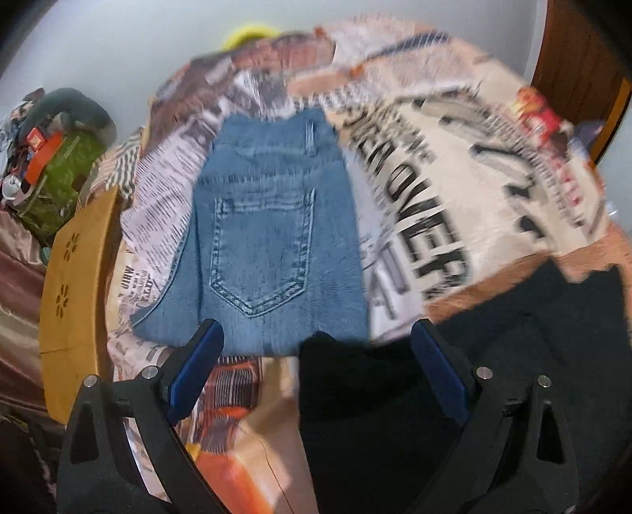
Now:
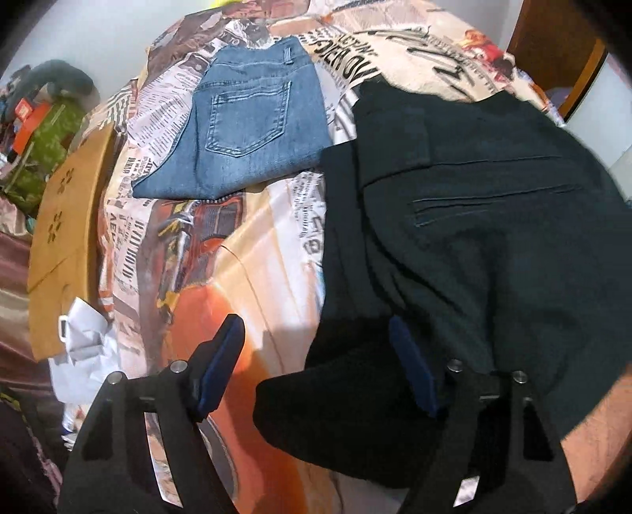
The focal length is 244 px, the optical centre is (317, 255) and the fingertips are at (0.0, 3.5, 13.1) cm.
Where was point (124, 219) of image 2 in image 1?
[129, 366]
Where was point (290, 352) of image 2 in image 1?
out of view
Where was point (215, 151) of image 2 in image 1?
[221, 296]
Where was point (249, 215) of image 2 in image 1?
[266, 391]
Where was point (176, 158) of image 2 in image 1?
[177, 292]
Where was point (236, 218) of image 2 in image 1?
[252, 389]
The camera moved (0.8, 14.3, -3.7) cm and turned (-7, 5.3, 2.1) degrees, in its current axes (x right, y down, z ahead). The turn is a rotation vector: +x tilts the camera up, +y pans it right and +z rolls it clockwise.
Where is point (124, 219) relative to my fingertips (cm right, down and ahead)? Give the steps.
Match in image 1: (129, 366)
Lens distortion: too large to triangulate
Depth by eye ≈ 20.9 cm
Right of the camera ≈ -21.8 cm
Down from the camera ≈ -4.0 cm
Offset = (right, down, depth) - fingertips = (-21.8, -4.0, 20.9) - (0.0, 3.5, 13.1) = (-21.8, -7.5, 7.8) cm
Between the fingers? no
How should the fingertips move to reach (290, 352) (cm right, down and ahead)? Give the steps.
Match in image 1: out of view, so can't triangulate
Depth by eye ≈ 16.6 cm
Right of the camera ≈ -2.0 cm
Down from the camera ≈ 7.0 cm
Offset = (right, down, depth) - fingertips = (-2.0, 7.0, 16.6) - (0.0, 3.5, 13.1) = (-2.0, 3.5, 3.5) cm
Between the fingers? no
